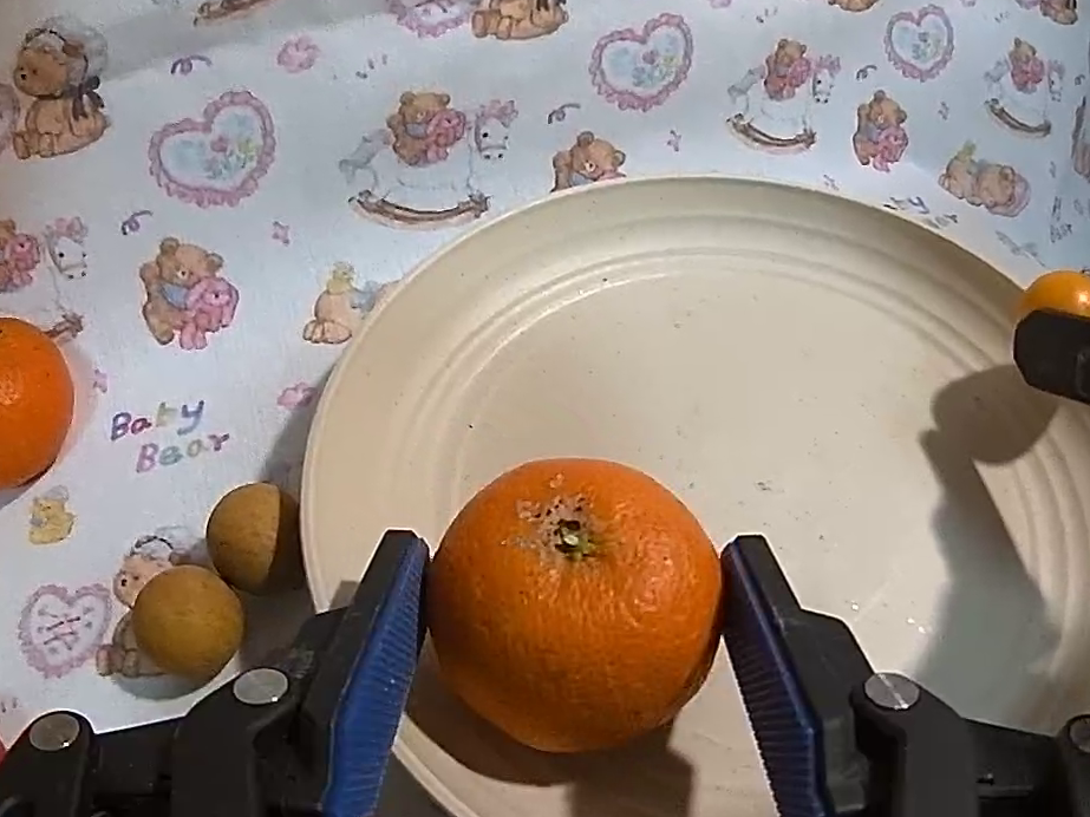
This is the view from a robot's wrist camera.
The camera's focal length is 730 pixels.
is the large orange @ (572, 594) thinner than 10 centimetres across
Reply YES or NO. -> YES
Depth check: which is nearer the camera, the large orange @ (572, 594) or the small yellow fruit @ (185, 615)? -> The large orange
